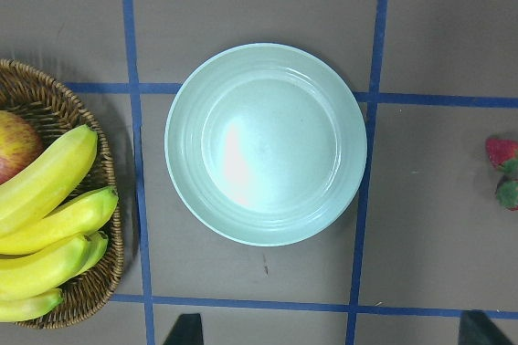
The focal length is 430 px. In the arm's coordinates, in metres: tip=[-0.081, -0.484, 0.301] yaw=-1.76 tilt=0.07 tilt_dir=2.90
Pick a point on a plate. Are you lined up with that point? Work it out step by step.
Plate: pixel (267, 145)
Going straight down, the gripper lands at: (317, 177)
Gap right in the image ≈ -0.051 m
Gap up in the image ≈ 0.034 m
Image right, in the arm's axes = (cos(yaw), sin(yaw)) = (cos(-1.76), sin(-1.76)) = (-0.188, -0.982)
Image up, in the arm's axes = (-sin(yaw), cos(yaw)) = (0.982, -0.188)
Move = gap right × image right + gap up × image up = -0.051 × (-0.188, -0.982) + 0.034 × (0.982, -0.188) = (0.043, 0.044) m
Goal = tip + move = (-0.081, -0.484) + (0.043, 0.044) = (-0.038, -0.440) m
Distance to move = √(0.043² + 0.044²) = 0.062 m
Lined up (within 0.02 m)? 0.062 ≥ 0.02, so no
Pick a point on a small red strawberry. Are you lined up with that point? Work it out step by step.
Small red strawberry: pixel (504, 152)
Going straight down, the gripper lands at: (317, 177)
Gap right in the image ≈ 0.179 m
Gap up in the image ≈ 0.025 m
Image right, in the arm's axes = (cos(yaw), sin(yaw)) = (cos(-1.76), sin(-1.76)) = (-0.188, -0.982)
Image up, in the arm's axes = (-sin(yaw), cos(yaw)) = (0.982, -0.188)
Move = gap right × image right + gap up × image up = 0.179 × (-0.188, -0.982) + 0.025 × (0.982, -0.188) = (-0.009, -0.180) m
Goal = tip + move = (-0.081, -0.484) + (-0.009, -0.180) = (-0.090, -0.664) m
Distance to move = √((-0.009)² + (-0.180)²) = 0.180 m
Lined up (within 0.02 m)? 0.180 ≥ 0.02, so no
